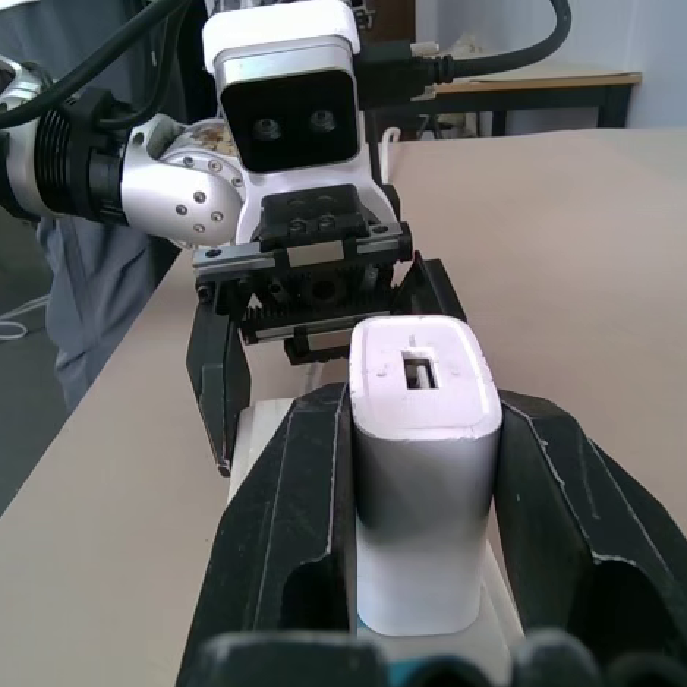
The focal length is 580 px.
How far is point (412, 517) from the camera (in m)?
0.088
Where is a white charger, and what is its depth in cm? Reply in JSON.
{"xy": [425, 396], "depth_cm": 8.7}
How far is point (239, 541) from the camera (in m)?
0.060
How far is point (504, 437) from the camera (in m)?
0.085
